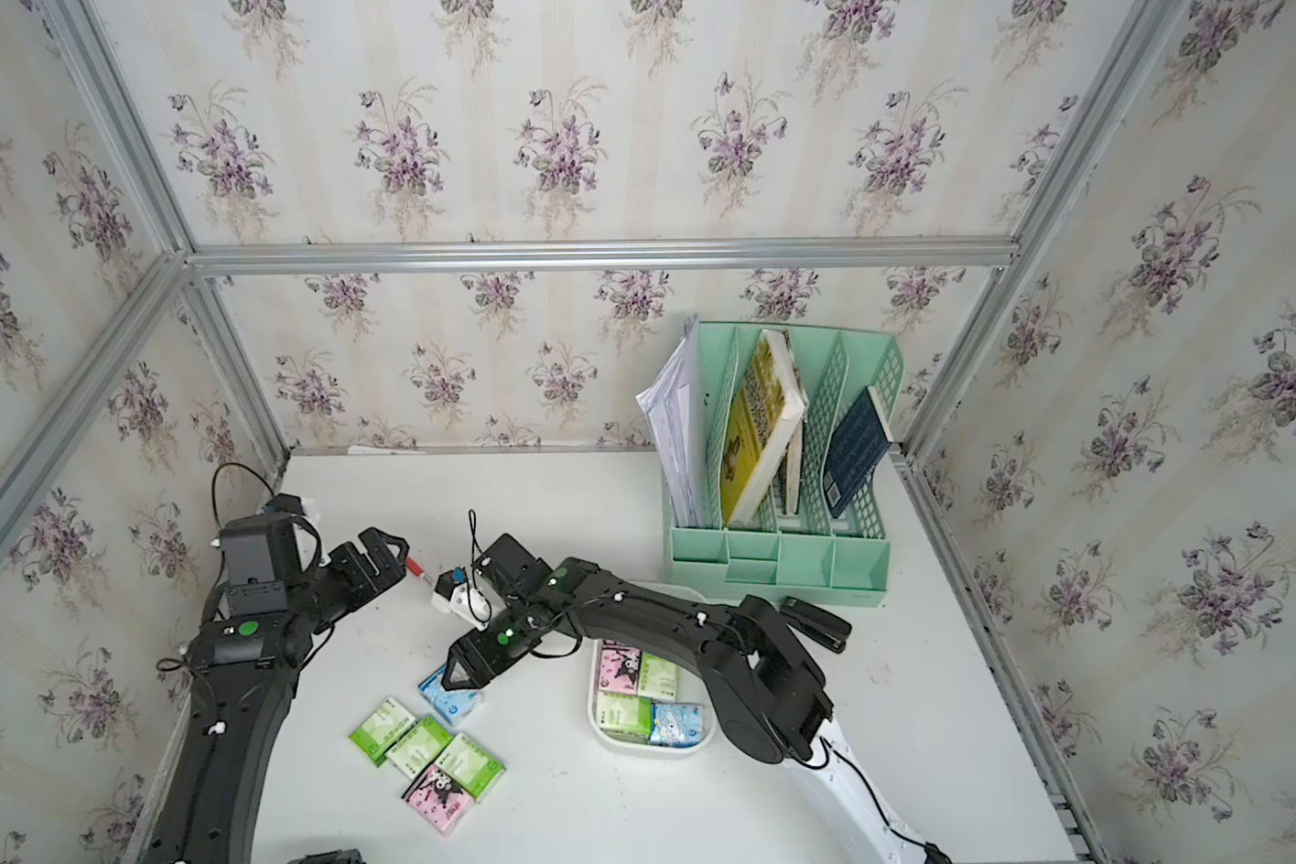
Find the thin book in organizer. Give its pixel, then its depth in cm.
(793, 469), 105.3 cm
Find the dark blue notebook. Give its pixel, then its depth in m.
(849, 461), 1.087 m
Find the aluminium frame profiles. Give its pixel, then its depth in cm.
(1034, 716), 96.3 cm
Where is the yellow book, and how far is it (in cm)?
(752, 465), 99.6 cm
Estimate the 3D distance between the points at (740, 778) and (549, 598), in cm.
36.6
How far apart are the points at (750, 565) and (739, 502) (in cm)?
11.2
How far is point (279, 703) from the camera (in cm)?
53.1
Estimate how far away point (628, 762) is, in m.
0.869
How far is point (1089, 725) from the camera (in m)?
0.881
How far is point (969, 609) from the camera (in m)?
1.041
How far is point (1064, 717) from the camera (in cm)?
92.0
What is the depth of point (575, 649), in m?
0.796
